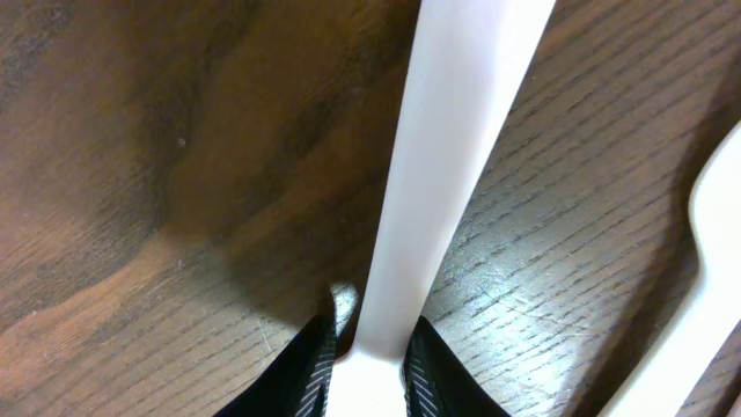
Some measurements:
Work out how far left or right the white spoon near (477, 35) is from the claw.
Right 2.0 centimetres.
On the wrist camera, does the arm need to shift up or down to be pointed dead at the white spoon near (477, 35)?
Up.
